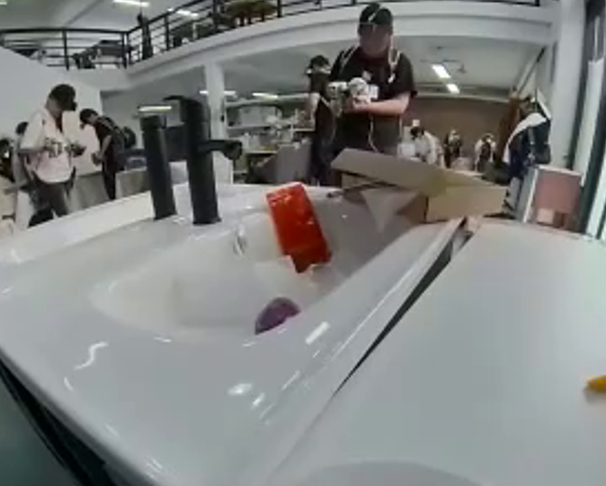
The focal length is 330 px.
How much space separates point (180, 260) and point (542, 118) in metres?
3.792

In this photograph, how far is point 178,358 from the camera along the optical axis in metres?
0.199

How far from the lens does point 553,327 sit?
263 mm

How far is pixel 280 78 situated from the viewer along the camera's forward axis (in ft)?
19.470

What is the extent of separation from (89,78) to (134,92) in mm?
1338

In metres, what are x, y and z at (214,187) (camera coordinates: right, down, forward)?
(-0.137, -0.089, 0.537)

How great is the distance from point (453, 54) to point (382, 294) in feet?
18.870

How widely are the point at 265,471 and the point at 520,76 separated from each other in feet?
20.070

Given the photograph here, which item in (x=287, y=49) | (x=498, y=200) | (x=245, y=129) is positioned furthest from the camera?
(x=245, y=129)

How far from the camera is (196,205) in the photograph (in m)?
0.533

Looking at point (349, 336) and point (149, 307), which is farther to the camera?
point (149, 307)

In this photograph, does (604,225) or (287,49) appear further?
(287,49)

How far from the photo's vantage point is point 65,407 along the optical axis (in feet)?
0.518

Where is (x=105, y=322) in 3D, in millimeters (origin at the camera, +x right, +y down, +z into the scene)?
(-164, 57, 252)

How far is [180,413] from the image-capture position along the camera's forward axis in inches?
5.97

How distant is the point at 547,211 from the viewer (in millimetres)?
2704

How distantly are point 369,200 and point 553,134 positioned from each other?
12.189 ft

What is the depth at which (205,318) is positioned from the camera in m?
0.434

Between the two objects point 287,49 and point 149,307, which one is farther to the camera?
point 287,49

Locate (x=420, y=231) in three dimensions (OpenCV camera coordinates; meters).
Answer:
(0.162, -0.020, 0.459)

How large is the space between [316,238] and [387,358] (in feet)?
1.429

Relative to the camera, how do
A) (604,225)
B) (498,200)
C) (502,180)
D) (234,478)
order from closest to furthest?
(234,478) → (498,200) → (604,225) → (502,180)

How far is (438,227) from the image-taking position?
482 mm
